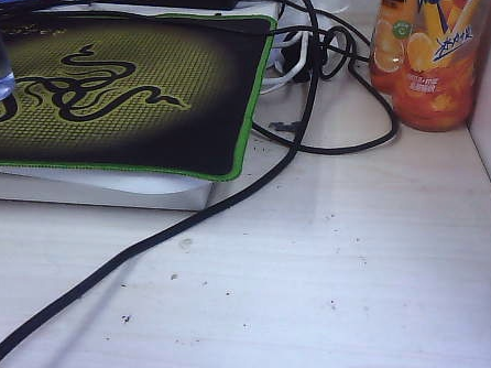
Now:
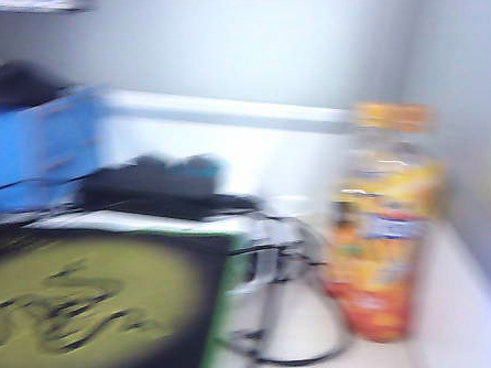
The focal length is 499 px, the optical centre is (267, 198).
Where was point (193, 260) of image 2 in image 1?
[219, 42]
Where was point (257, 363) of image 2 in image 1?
[297, 150]
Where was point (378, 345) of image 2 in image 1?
[433, 134]
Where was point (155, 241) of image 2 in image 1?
[176, 26]
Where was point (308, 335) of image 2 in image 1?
[353, 127]
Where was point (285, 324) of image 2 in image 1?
[327, 118]
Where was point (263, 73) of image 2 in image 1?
out of view
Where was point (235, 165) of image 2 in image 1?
out of view
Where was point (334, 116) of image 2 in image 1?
out of view
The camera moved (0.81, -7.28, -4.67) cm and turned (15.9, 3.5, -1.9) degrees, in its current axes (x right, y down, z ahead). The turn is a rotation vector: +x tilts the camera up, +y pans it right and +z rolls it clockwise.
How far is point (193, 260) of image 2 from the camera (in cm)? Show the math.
Same point in image 1: (219, 42)
Lens distortion: small
With the camera's turn undone = (219, 42) rotated by (-15.9, -3.5, 1.9) degrees = (194, 183)
Disparity in y = 183 - 260 = -77 px
Pixels from centre = 183 - 198 = -15 px
Depth = (focal length * move down - pixels from centre * move ahead) / disparity = (499 * (-7.28) - (-15) * (-4.67)) / (-77) = (-3632.72 - 70.05) / (-77) = -3702.77 / (-77) = 48.1 cm
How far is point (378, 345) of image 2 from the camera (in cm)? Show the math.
Same point in image 1: (433, 134)
Lens distortion: small
With the camera's turn undone = (433, 134) rotated by (-15.9, -3.5, 1.9) degrees = (400, 278)
Disparity in y = 278 - 345 = -67 px
Pixels from centre = 278 - 198 = 80 px
Depth = (focal length * move down - pixels from centre * move ahead) / disparity = (499 * (-7.28) - 80 * (-4.67)) / (-67) = (-3632.72 - (-373.6)) / (-67) = -3259.12 / (-67) = 48.6 cm
